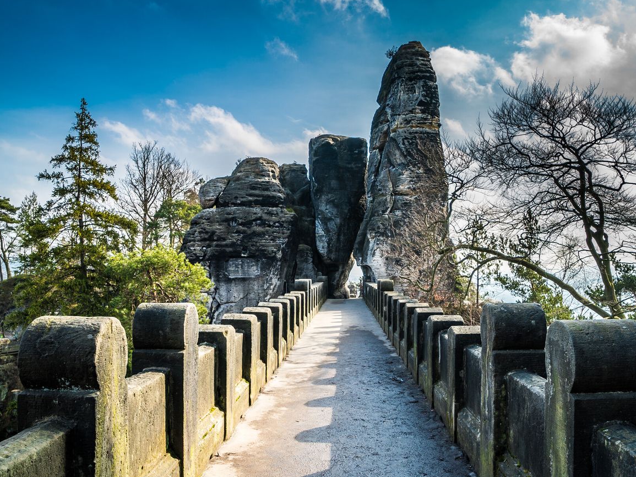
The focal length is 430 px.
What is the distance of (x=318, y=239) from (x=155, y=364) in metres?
29.8

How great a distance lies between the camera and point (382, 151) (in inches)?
1146

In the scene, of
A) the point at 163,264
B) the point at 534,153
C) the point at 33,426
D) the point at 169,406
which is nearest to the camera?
the point at 33,426

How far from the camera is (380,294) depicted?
1378cm

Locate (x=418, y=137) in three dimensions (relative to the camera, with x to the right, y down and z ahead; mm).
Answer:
(5946, -5930, 25791)

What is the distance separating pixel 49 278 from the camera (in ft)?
59.9

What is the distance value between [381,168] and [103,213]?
16214mm

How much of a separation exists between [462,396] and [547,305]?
10.9 metres

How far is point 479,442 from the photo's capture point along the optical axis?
335 cm

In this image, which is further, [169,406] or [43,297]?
[43,297]

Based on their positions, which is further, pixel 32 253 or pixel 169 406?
pixel 32 253

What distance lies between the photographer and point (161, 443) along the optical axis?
290 centimetres

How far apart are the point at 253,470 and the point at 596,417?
268 cm

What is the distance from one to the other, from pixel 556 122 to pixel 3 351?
20376 millimetres

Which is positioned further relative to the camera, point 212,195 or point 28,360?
point 212,195

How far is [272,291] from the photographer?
2475 centimetres

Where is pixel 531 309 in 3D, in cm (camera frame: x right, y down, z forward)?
(149, 50, 304)

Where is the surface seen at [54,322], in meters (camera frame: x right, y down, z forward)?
(-1.22, 0.39, 1.99)

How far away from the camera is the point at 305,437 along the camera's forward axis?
4.26m

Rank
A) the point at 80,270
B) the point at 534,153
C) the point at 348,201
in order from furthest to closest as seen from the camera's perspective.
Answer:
1. the point at 348,201
2. the point at 80,270
3. the point at 534,153

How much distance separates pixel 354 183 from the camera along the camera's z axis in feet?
109

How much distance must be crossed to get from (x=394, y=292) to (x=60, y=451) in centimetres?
1149

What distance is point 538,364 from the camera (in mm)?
2972
